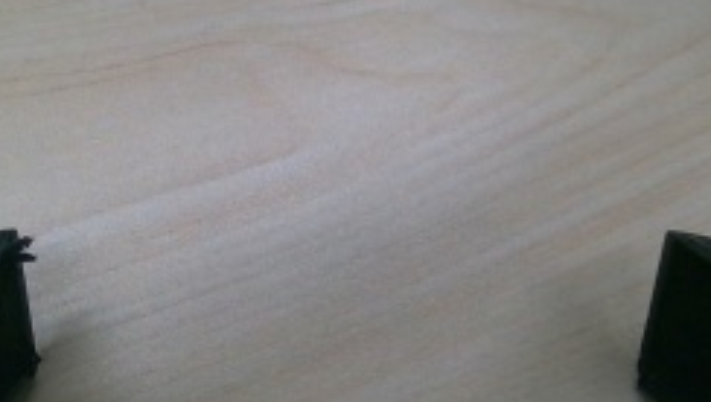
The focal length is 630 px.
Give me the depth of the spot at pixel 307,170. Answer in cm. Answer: Roughly 11.2cm.
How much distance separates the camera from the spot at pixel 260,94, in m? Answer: It's roughly 0.119m from the lens.
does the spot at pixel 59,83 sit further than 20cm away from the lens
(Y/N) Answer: N
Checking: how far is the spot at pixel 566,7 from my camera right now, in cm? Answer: About 13.6cm from the camera.
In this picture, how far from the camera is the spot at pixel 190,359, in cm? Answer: I'd estimate 9.5cm.
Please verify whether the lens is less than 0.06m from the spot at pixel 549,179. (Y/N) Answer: N
